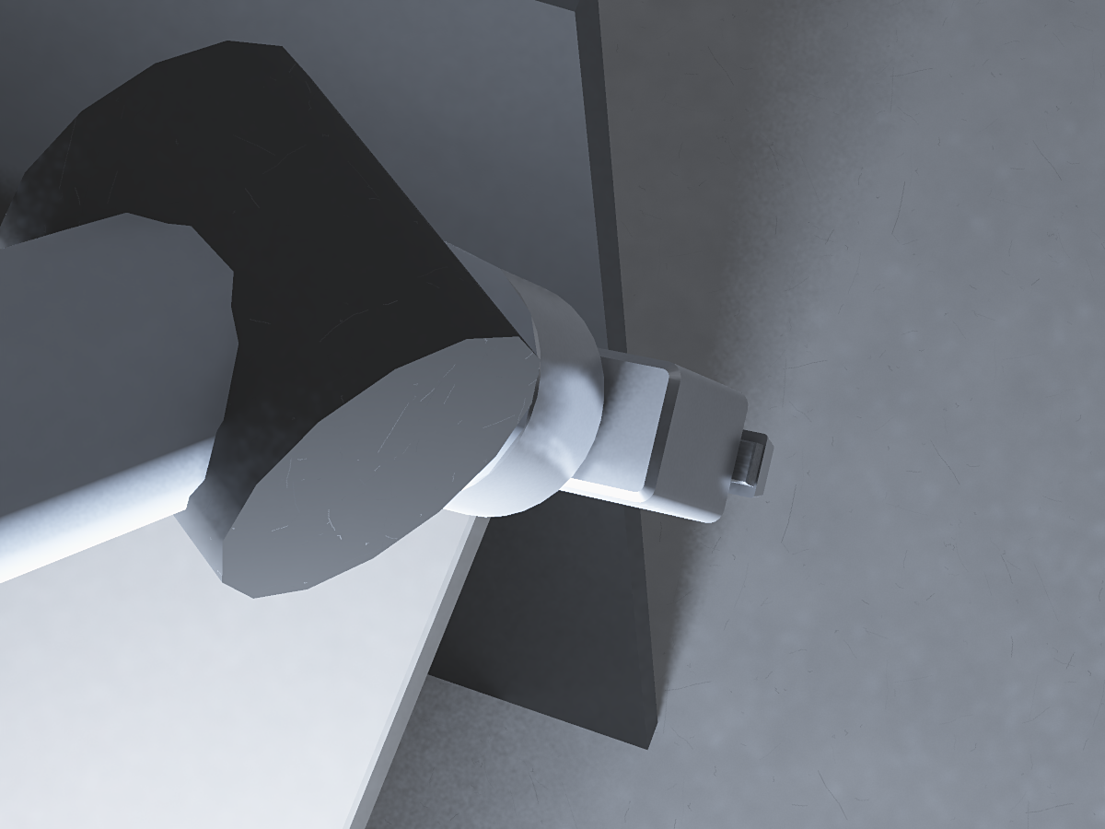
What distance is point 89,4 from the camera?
99.9 centimetres

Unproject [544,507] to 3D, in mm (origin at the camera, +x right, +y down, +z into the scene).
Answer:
(-4, 48, 1342)

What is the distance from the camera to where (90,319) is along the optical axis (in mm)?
497

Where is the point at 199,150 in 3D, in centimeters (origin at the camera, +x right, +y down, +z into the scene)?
(-7.3, -5.4, 53.2)

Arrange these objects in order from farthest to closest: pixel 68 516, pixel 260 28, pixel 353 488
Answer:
1. pixel 260 28
2. pixel 353 488
3. pixel 68 516

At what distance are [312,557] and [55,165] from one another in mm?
100

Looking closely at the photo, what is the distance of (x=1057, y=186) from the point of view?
1.858 m

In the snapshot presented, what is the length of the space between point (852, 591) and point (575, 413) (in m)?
1.140

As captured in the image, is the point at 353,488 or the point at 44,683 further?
the point at 44,683

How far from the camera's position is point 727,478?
680 mm

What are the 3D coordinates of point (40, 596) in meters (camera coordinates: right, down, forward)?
(-0.201, 0.071, 1.011)

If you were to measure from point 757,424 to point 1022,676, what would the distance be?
9.95 inches

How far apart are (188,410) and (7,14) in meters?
0.568

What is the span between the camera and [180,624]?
1003mm

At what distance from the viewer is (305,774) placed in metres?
0.976

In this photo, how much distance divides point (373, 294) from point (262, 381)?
0.094ft

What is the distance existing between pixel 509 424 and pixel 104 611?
1.552 feet

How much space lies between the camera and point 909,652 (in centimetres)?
172.8

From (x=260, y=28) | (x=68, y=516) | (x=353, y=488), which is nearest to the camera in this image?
(x=68, y=516)

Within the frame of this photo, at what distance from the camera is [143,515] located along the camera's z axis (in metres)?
0.519

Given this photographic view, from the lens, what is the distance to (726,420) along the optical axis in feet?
2.206

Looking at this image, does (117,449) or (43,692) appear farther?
(43,692)

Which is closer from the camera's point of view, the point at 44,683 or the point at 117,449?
the point at 117,449
